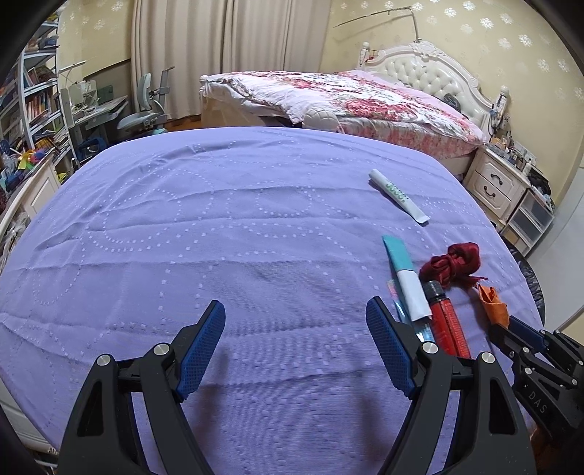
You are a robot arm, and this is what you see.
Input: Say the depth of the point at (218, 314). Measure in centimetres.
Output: about 10.7 cm
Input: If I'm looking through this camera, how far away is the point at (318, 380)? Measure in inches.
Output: about 4.5 in
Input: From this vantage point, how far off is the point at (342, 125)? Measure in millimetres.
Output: about 586 mm
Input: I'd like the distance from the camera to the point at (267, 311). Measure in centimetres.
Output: about 14.4 cm
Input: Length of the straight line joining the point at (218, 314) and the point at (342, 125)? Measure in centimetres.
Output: about 64.5 cm
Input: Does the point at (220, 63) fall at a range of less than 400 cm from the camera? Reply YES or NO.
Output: YES
